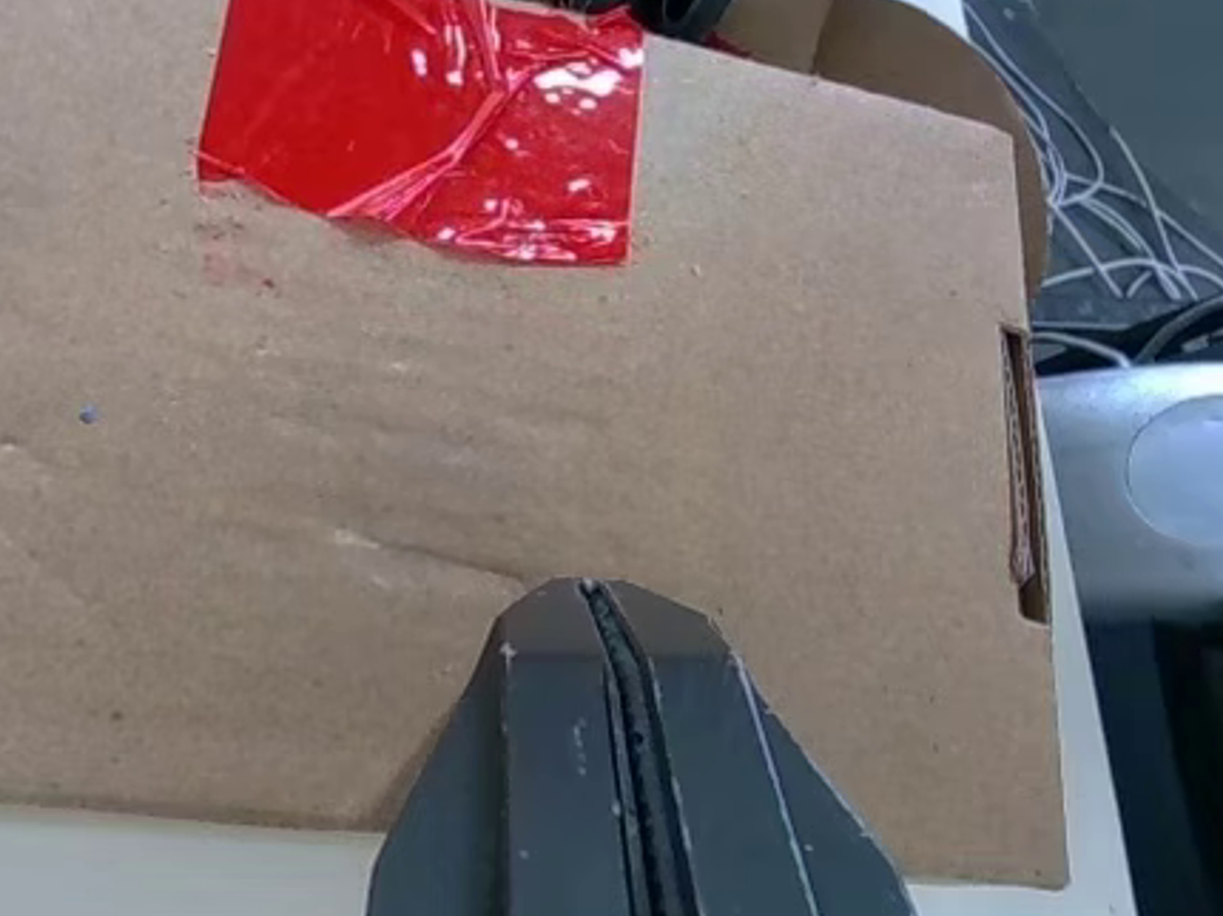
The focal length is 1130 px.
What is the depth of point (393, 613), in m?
0.100
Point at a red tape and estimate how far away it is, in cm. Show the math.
Position in the image: (433, 112)
Edges: (219, 46), (634, 159)
Apparent span = sqrt((634 - 219)**2 + (159 - 46)**2) = 430 px
Actual span ~ 4.3 cm
Depth = focal length * actual span / apparent span = 1130 * 4.3 / 430 = 11.3 cm
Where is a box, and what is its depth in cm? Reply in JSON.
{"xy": [58, 476], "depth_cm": 9.5}
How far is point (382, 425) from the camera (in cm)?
10.4
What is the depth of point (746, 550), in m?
0.109
